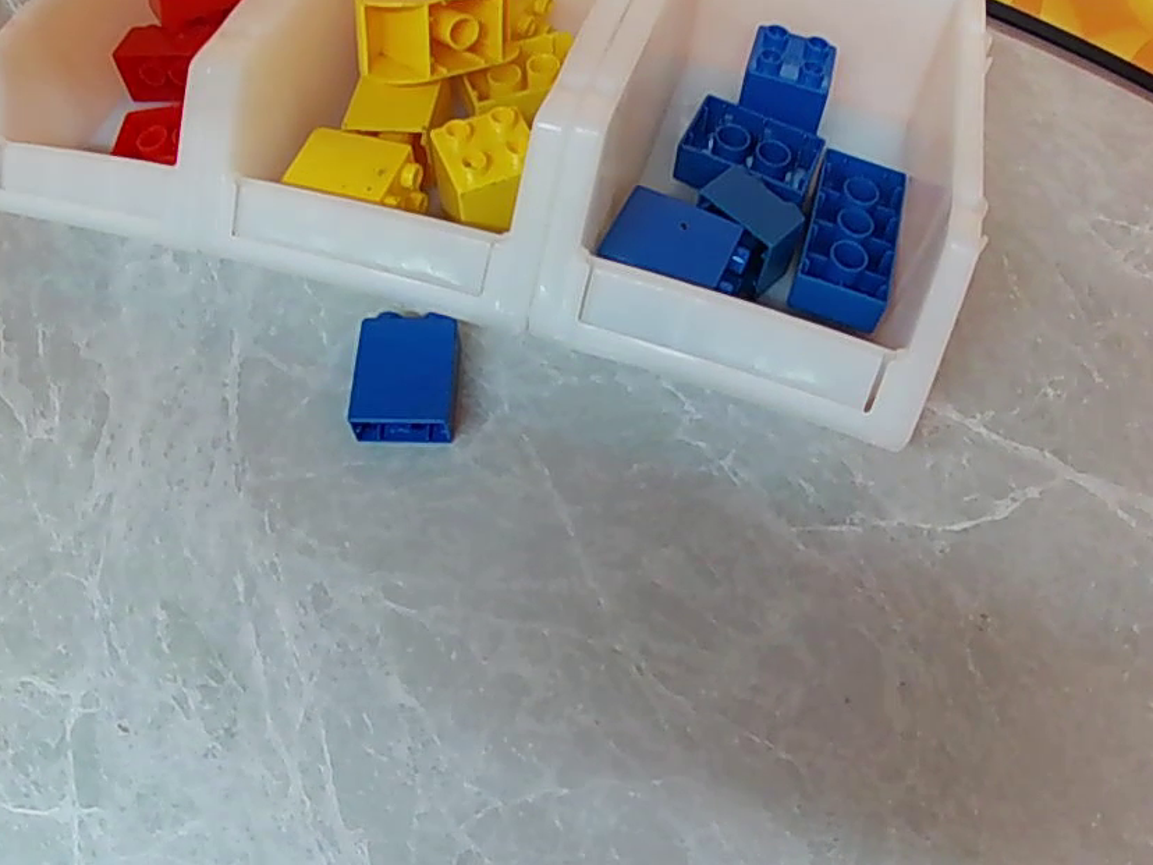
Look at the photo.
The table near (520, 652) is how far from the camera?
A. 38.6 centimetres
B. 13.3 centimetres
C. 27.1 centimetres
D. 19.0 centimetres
C
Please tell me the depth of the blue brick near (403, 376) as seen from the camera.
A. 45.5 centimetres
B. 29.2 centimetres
B
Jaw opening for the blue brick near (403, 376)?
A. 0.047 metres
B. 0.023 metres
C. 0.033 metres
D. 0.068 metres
C
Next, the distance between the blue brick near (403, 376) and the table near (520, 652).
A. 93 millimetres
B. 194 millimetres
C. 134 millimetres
A
